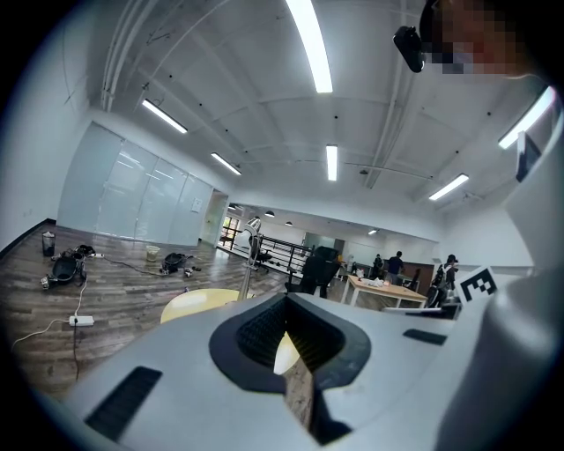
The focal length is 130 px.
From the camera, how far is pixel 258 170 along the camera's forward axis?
5.173 m

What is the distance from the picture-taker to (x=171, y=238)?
3501 millimetres

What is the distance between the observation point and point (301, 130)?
2829 mm

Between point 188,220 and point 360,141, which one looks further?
point 188,220

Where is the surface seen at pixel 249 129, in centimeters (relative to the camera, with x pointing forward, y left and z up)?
(317.6, 96.9, 271.4)

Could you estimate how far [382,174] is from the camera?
322.4cm

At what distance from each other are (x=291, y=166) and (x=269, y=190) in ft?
4.038

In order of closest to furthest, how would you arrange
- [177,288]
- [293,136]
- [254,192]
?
[177,288] < [293,136] < [254,192]

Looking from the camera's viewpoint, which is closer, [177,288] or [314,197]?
[177,288]

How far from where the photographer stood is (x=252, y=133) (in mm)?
3306

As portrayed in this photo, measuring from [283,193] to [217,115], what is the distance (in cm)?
320.2

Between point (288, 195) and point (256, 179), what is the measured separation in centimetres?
165.2

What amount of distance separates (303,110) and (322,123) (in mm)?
503

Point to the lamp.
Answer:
(250,256)

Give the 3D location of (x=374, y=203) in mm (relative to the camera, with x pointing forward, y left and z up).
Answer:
(3698, -2818, 719)

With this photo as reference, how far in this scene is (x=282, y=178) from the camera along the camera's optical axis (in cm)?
483.2

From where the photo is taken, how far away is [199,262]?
2.922 meters

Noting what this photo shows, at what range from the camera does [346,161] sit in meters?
3.357
